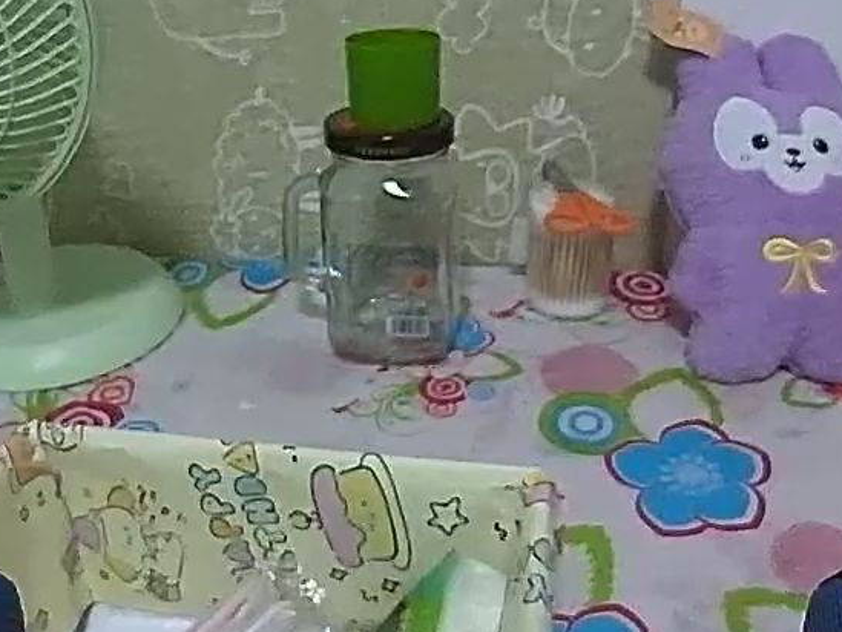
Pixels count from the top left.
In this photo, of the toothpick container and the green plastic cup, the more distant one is the toothpick container.
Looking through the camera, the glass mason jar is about 51 centimeters away.
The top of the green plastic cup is 18 centimeters above the table.
